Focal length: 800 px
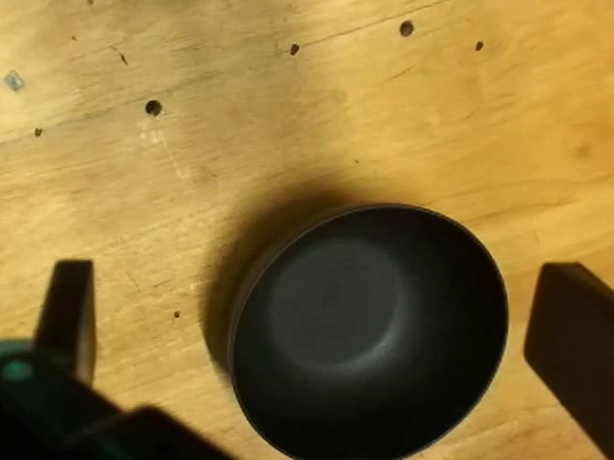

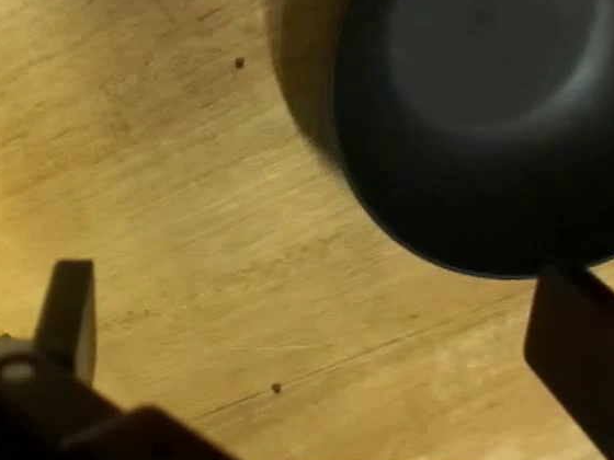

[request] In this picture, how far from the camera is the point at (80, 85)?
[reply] about 36.5 cm
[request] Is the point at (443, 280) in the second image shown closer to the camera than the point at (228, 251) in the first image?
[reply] yes
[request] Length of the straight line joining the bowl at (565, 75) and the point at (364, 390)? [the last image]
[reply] about 19.5 cm
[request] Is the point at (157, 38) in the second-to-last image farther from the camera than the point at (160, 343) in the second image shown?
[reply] yes
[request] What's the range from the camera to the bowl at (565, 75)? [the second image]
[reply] about 41.3 cm
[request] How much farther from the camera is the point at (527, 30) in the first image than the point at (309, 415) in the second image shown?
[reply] 9.9 cm
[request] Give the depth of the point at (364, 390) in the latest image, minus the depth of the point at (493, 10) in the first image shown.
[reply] -8.8 cm
